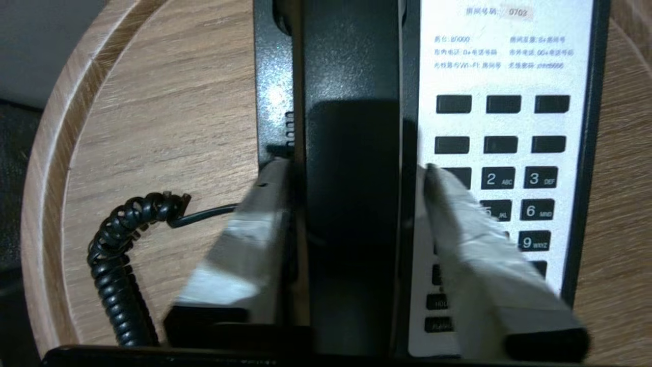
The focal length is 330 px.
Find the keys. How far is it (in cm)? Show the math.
Location: (498, 178)
Endpoints: (482, 178), (514, 178)
Span in pixels = 514 - 482 = 32 px
Real span ~ 1.5 cm
Distance from the camera = focal length * real span / span in pixels = 330 * 1.5 / 32 = 15.5 cm
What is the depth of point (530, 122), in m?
0.147
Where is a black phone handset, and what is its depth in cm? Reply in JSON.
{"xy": [352, 76], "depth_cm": 11.4}
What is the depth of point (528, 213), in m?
0.153
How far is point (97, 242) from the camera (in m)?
0.179
